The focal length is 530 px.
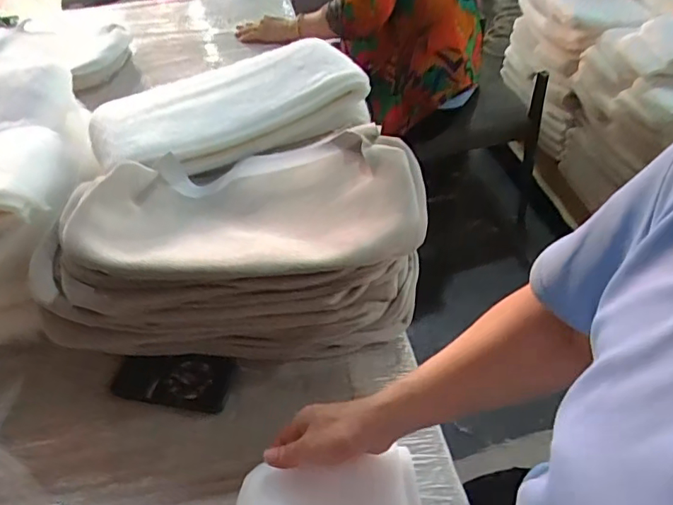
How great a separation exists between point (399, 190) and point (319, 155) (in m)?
0.168

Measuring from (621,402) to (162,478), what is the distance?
57.1 cm

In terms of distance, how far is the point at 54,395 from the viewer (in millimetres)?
741

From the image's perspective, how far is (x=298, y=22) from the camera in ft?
4.217

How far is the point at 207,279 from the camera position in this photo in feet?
2.072

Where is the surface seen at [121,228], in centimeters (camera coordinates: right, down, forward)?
(-28.1, -3.2, 68.8)

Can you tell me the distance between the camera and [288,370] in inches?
29.50

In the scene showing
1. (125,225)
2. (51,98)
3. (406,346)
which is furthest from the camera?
(51,98)

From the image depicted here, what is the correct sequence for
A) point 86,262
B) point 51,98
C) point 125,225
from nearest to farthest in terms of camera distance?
point 86,262, point 125,225, point 51,98

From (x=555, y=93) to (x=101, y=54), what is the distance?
4.335ft

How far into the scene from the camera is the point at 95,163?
0.861m

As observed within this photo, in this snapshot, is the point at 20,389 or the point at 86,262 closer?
the point at 86,262

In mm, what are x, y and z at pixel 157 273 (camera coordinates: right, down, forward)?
(-212, 25, 622)

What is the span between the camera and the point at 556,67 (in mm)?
1552

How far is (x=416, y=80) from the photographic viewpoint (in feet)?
4.177

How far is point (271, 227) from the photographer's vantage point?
69.9cm

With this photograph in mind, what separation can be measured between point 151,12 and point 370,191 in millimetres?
1180

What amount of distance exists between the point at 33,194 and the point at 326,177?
0.395 metres

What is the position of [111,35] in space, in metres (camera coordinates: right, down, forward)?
(-0.591, -0.570, 1.382)

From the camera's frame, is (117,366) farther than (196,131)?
No

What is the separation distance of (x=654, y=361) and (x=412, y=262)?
0.551 meters

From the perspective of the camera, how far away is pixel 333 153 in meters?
0.778

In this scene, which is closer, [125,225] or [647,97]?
[125,225]
